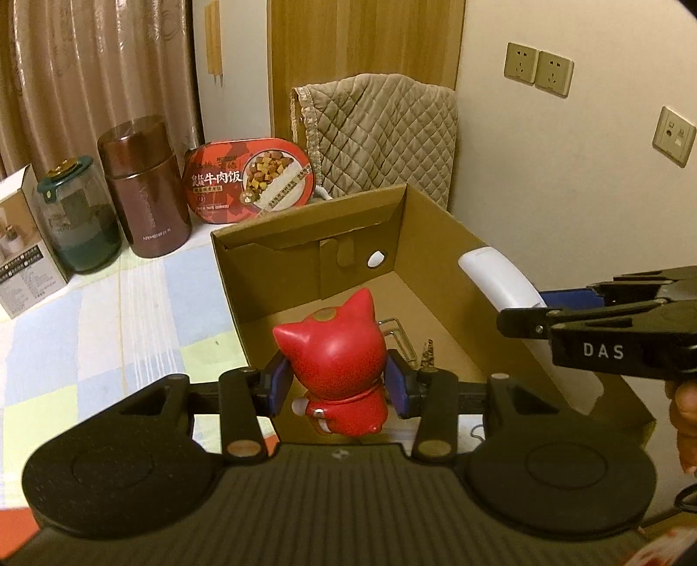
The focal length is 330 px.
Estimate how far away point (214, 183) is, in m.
0.461
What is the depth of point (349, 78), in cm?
52.8
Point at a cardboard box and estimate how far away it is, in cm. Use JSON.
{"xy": [284, 266], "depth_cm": 32.6}
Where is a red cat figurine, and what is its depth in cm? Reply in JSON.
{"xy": [335, 350], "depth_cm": 12.9}
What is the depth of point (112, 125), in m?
0.925
